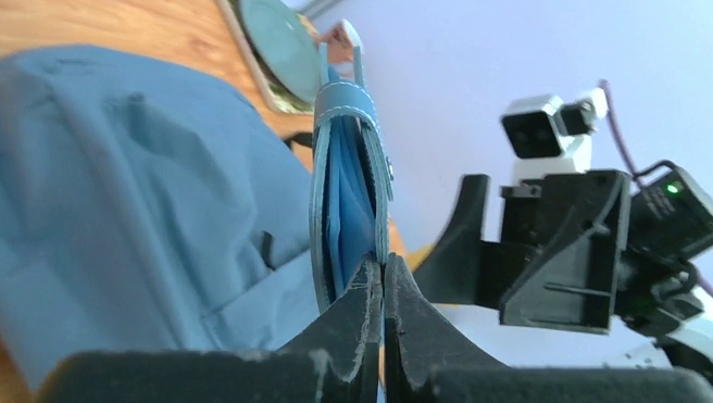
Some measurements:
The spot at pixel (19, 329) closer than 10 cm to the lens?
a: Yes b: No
b
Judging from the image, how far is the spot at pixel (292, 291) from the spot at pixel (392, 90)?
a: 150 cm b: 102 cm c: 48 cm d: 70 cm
d
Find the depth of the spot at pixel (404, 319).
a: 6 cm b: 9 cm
b
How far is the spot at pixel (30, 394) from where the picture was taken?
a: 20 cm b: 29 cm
b
